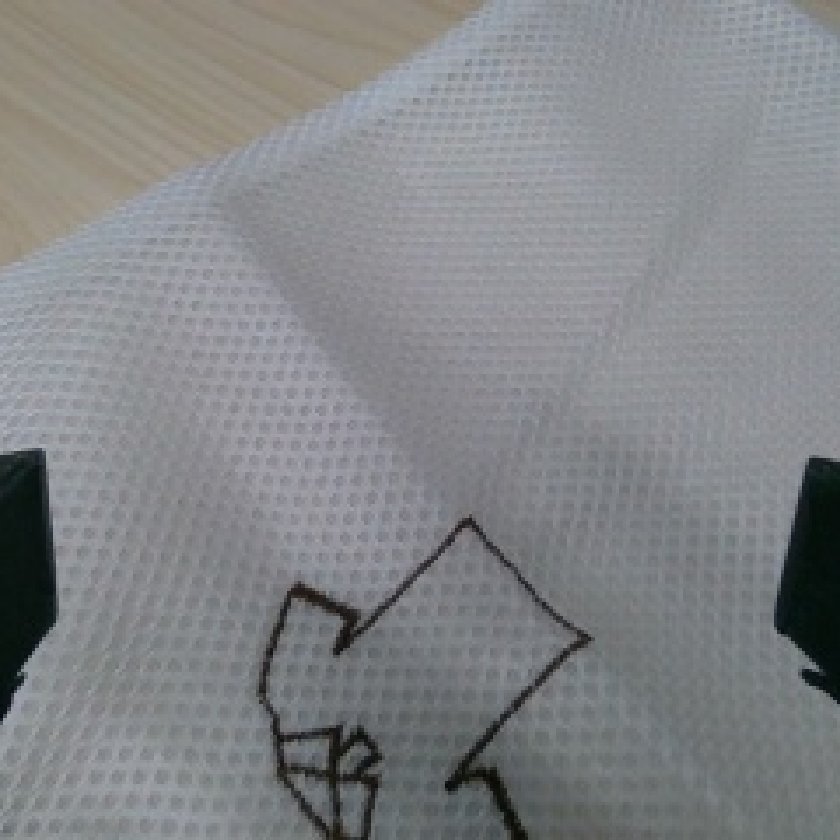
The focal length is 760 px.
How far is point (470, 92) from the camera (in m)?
0.225
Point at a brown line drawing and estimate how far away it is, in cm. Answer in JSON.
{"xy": [404, 684], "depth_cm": 14.7}
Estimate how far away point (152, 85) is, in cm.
22.8
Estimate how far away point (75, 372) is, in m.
0.173
